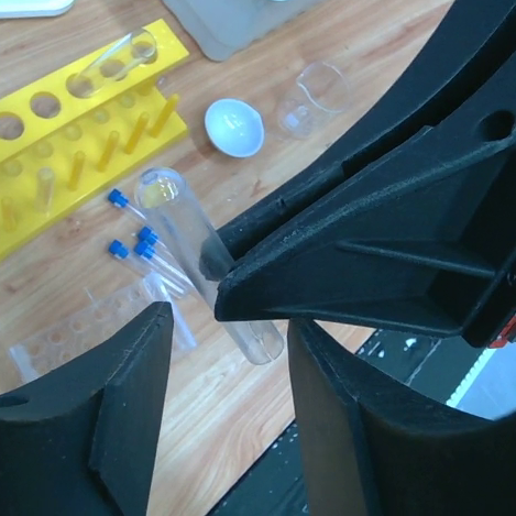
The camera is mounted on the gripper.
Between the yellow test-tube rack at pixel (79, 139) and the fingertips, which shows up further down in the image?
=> the fingertips
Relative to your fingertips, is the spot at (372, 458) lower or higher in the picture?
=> lower
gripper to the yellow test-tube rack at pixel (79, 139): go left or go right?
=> left
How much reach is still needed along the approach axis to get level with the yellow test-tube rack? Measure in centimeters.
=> 27.4
